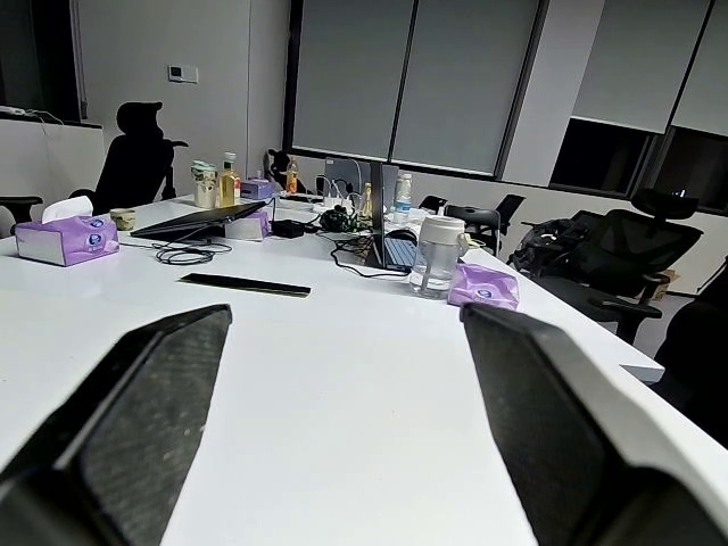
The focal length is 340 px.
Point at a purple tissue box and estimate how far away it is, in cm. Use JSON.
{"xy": [65, 240], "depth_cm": 55.5}
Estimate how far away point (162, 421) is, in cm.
6.8
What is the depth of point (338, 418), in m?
0.324
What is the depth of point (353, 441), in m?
0.298
